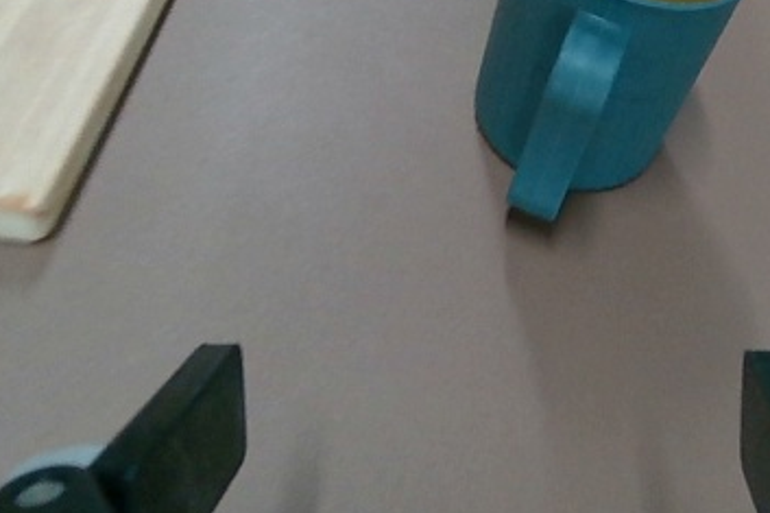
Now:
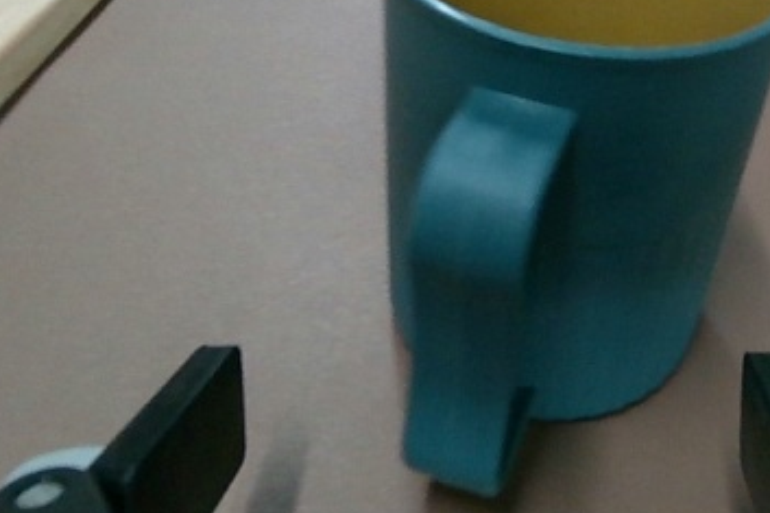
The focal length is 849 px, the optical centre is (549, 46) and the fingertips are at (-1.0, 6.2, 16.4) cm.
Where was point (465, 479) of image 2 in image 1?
[540, 209]
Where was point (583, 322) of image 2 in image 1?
[606, 138]
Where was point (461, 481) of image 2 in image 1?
[537, 210]
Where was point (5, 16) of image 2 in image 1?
out of view
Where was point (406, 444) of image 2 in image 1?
[508, 191]
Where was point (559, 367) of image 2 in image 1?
[587, 161]
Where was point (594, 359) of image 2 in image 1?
[606, 159]
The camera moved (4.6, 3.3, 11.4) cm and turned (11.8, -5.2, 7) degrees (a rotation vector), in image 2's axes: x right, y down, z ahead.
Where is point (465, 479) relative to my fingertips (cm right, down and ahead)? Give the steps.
Match in image 1: (540, 209)
Lens distortion: small
Corrected for the turn = (540, 209) rotated by (-11.8, 5.2, -7) degrees = (652, 396)
Disparity in x = 652 - 465 = 187 px
Pixels from centre = 652 - 549 = 103 px
Depth = (focal length · move right - pixels from centre · move ahead) / disparity = (849 · 4.6 - 103 · 11.4) / 187 = (3905.4 - 1174.2) / 187 = 2731.2 / 187 = 14.6 cm
Right of the camera = (x - centre x) · depth / focal length = (465 - 549) · 14.6 / 849 = -1.4 cm
Down from the camera = (y - centre y) · depth / focal length = (479 - 46) · 14.6 / 849 = 7.4 cm
From the fingertips = (right, down, depth) - fingertips = (-1.4, 7.4, 14.6) - (-1.0, 6.2, 16.4) = (-0.4, 1.2, -1.8) cm
Between the fingers? maybe
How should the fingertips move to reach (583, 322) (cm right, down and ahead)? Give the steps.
Match in image 1: (606, 138)
Lens distortion: small
Corrected for the turn = (606, 138) rotated by (-11.8, 5.2, -7) degrees = (711, 310)
Disparity in x = 711 - 583 = 128 px
Pixels from centre = 711 - 549 = 162 px
Depth = (focal length · move right - pixels from centre · move ahead) / disparity = (849 · 4.6 - 162 · 11.4) / 128 = (3905.4 - 1846.8) / 128 = 2058.6 / 128 = 16.1 cm
Right of the camera = (x - centre x) · depth / focal length = (583 - 549) · 16.1 / 849 = 0.6 cm
Down from the camera = (y - centre y) · depth / focal length = (322 - 46) · 16.1 / 849 = 5.2 cm
From the fingertips = (right, down, depth) - fingertips = (0.6, 5.2, 16.1) - (-1.0, 6.2, 16.4) = (1.6, -1.0, -0.3) cm
Between the fingers? yes
